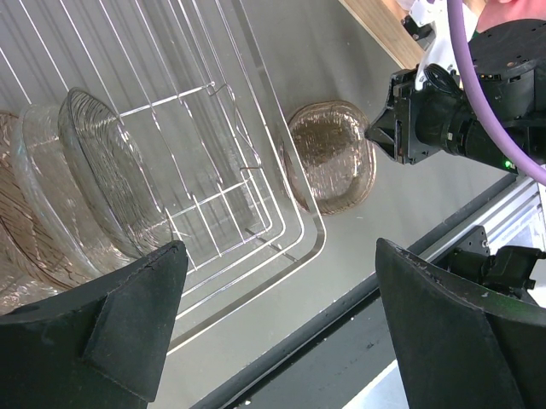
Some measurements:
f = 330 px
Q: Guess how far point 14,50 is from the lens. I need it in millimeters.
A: 291 millimeters
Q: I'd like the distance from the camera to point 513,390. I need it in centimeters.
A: 6.3 centimeters
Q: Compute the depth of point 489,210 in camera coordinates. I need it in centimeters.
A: 64.0 centimeters
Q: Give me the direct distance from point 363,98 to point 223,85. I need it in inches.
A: 8.3 inches
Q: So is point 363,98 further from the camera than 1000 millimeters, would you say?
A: no
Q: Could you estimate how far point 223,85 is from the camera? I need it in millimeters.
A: 379 millimeters
